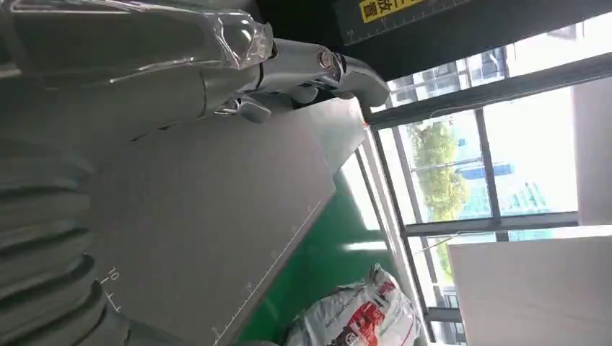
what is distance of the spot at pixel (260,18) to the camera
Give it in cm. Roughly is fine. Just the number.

38

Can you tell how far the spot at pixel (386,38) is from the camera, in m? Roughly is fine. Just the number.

0.33

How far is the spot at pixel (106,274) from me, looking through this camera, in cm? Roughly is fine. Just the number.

17

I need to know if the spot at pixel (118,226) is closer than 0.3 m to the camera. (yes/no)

yes

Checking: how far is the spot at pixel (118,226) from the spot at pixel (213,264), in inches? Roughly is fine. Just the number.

3

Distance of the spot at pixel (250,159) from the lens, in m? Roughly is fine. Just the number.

0.32

